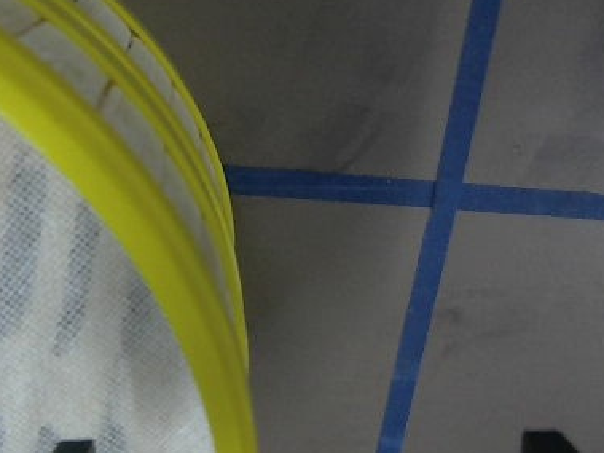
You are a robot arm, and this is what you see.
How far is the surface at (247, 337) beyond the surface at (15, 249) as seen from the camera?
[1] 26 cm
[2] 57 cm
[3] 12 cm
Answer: 3
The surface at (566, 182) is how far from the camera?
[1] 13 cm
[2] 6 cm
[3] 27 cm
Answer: 3
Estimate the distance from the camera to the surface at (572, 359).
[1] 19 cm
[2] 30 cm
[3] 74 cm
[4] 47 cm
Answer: 2
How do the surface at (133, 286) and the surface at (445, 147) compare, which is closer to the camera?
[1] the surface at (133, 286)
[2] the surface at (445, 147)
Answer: 1
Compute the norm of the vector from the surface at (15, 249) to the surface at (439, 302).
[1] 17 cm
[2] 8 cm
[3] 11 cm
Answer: 1
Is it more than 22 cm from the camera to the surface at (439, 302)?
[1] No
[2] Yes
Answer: 2
